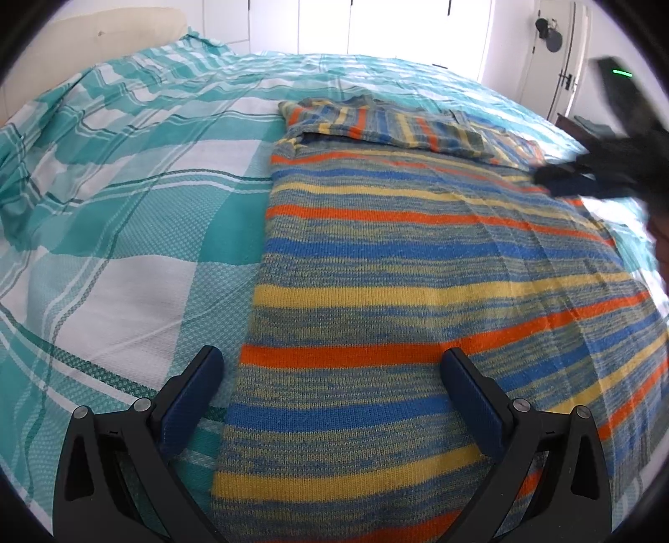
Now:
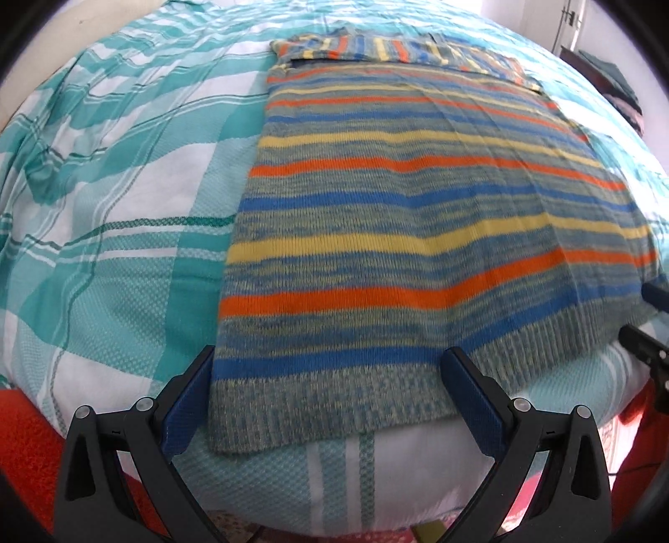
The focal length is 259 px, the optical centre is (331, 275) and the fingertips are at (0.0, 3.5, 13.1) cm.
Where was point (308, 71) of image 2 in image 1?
[323, 152]
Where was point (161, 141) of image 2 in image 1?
[129, 227]
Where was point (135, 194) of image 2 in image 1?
[91, 313]
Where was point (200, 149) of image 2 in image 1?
[173, 269]
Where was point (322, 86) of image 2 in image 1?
[343, 182]
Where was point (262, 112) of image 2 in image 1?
[263, 215]
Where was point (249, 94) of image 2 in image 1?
[246, 175]
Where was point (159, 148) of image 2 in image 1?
[125, 240]
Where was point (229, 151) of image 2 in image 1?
[212, 288]
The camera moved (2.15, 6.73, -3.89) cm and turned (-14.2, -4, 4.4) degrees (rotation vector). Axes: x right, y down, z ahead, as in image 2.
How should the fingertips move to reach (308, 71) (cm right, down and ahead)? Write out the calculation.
Same point in image 1: (323, 152)
Lens distortion: too large to triangulate
Estimated depth ≈ 21.2 cm
Right of the camera ≈ -2.4 cm
Down from the camera ≈ -22.0 cm
Offset = (right, down, depth) - fingertips = (-2.4, -22.0, 21.2) - (0.0, 3.5, 13.1) = (-2.4, -25.5, 8.1) cm
Would the fingertips close on that exact spot? no
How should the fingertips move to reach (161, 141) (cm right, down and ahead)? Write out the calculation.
Same point in image 1: (129, 227)
Lens distortion: too large to triangulate
Estimated depth ≈ 18.0 cm
Right of the camera ≈ -16.0 cm
Down from the camera ≈ -12.7 cm
Offset = (right, down, depth) - fingertips = (-16.0, -12.7, 18.0) - (0.0, 3.5, 13.1) = (-16.0, -16.2, 4.9) cm
Would the fingertips close on that exact spot? no
